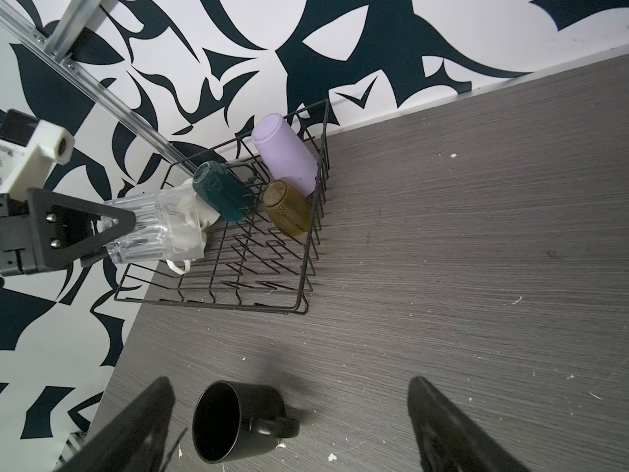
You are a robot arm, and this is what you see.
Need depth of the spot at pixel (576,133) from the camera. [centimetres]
35.4 cm
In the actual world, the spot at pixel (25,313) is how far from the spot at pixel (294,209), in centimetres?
61.0 cm
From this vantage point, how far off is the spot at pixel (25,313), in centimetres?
50.5 cm
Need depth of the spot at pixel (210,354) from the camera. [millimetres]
481 mm
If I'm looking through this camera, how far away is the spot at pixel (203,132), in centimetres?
71.3 cm
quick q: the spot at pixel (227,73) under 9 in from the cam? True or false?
false
